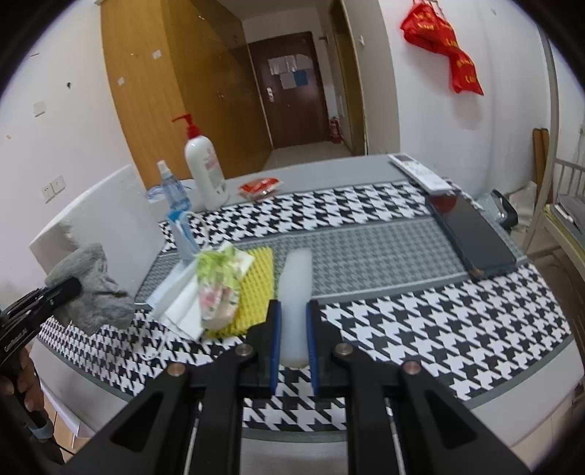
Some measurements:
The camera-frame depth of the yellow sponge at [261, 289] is 22 cm.
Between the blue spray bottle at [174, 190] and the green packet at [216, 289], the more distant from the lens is the blue spray bottle.
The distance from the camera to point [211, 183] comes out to 39 cm.
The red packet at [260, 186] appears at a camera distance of 40 cm.
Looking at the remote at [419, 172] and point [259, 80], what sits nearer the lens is the remote at [419, 172].
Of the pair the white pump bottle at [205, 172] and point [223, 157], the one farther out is point [223, 157].
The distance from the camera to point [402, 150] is 113 cm.
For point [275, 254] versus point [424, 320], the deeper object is point [275, 254].
